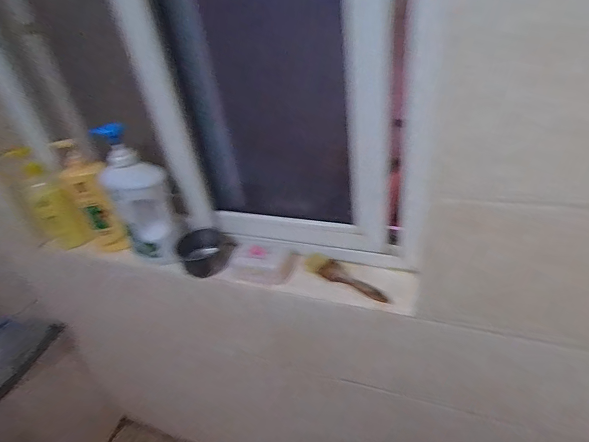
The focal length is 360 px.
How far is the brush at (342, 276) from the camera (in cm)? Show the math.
Edges: (304, 262), (390, 299)
True span across the view ≈ 17.4 cm
Span in the image = √((390 - 304)² + (299 - 262)²) = 94 px
Distance = focal length · true span / span in the image = 360 · 17.4 / 94 = 66.6 cm
